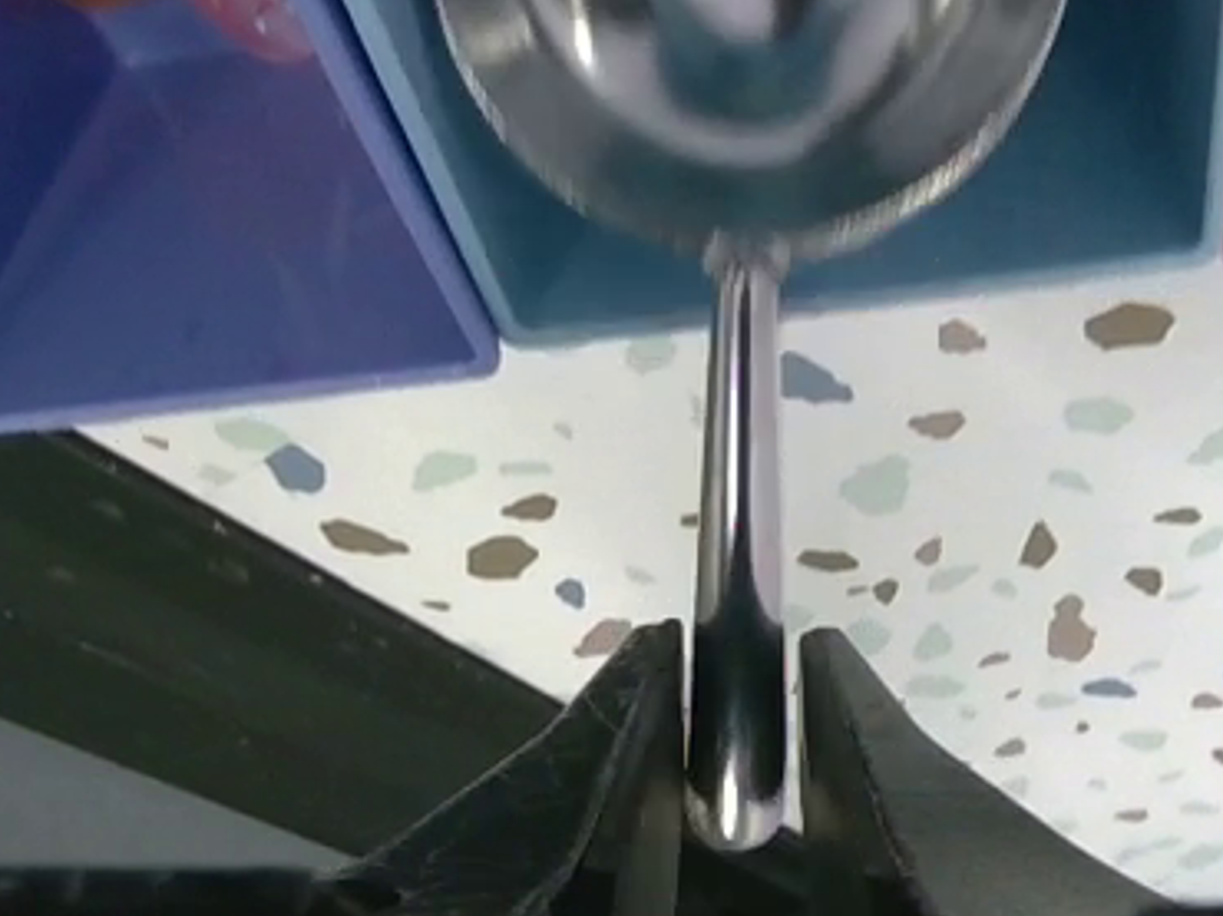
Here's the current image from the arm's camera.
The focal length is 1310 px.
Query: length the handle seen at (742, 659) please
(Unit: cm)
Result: about 5.6 cm
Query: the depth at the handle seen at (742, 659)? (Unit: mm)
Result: about 124 mm
